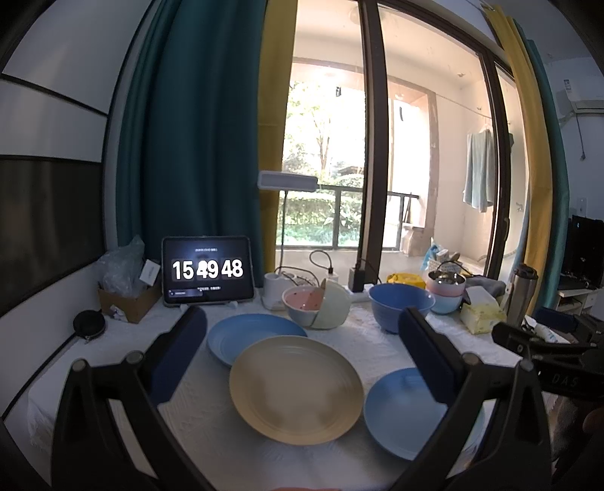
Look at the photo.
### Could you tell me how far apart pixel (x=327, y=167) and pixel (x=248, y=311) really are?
Measured in 3D, the distance from pixel (x=327, y=167) to pixel (x=248, y=311) is 186.4 centimeters.

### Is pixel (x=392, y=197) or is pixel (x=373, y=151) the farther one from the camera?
For pixel (x=392, y=197) versus pixel (x=373, y=151), the deeper object is pixel (x=392, y=197).

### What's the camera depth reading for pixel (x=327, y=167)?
Measured from the camera, pixel (x=327, y=167) is 213.7 centimeters away.

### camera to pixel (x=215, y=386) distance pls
As far as I can tell, pixel (x=215, y=386) is 29.4 centimeters from the camera.

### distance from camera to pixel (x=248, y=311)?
Pixel (x=248, y=311) appears at a camera distance of 55.2 centimeters.

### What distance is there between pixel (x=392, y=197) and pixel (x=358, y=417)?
The actual distance between pixel (x=392, y=197) and pixel (x=358, y=417) is close to 242.7 centimeters.

